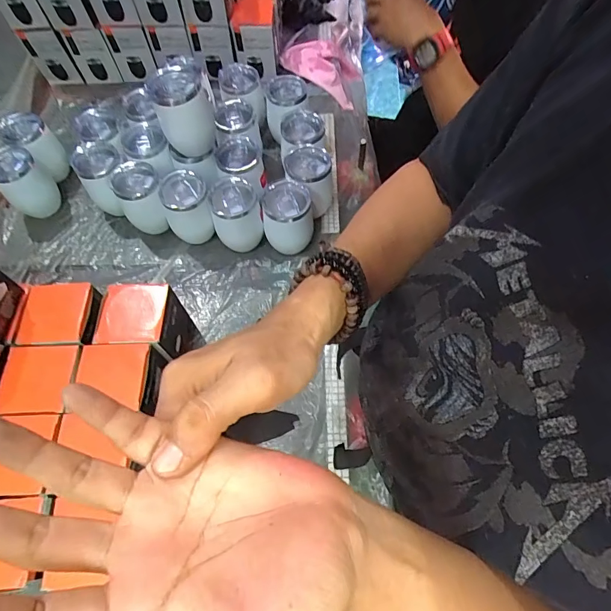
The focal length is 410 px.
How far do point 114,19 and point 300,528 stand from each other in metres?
1.08

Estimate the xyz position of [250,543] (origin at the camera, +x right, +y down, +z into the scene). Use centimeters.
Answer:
(-2.3, 10.0, 17.4)

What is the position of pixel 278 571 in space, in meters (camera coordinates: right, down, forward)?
(-0.010, 0.103, 0.160)

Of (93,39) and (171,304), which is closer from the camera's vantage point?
(171,304)

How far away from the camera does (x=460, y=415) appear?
0.862 feet

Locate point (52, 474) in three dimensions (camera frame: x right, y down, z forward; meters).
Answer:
(-0.107, 0.071, 0.174)

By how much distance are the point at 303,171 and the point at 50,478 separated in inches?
24.26

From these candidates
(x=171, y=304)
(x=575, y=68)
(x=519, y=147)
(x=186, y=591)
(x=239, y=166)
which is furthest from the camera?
(x=239, y=166)

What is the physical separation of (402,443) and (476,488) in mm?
99

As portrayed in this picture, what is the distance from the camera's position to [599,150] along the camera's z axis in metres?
0.18

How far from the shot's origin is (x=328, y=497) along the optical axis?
0.624ft

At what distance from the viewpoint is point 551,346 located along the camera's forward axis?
214 millimetres

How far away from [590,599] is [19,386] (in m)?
0.61

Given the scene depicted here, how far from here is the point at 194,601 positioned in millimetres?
155

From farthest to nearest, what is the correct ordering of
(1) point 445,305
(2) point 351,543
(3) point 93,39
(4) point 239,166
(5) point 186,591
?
(3) point 93,39 → (4) point 239,166 → (1) point 445,305 → (2) point 351,543 → (5) point 186,591

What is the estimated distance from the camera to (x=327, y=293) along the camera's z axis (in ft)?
0.89

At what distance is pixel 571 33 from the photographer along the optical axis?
21.5 centimetres

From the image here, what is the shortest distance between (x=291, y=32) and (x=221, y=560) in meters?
1.16

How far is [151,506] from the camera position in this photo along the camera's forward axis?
0.586 feet

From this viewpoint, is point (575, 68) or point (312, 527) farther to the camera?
point (575, 68)

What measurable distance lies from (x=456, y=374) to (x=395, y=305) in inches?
5.00

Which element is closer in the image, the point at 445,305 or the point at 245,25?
the point at 445,305

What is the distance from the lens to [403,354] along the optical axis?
36.1 centimetres
